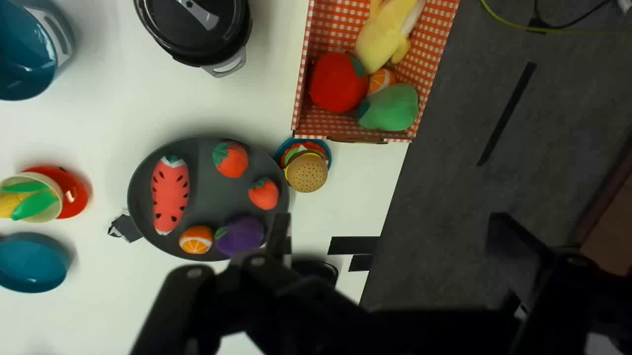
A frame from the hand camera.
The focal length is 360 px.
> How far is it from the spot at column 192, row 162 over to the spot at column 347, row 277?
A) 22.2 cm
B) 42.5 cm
B)
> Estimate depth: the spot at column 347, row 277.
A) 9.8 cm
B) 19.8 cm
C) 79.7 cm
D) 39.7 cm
C)
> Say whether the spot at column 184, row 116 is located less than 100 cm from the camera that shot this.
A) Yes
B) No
A)
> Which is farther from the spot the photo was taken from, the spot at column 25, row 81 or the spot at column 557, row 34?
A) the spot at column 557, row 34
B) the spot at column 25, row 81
A)
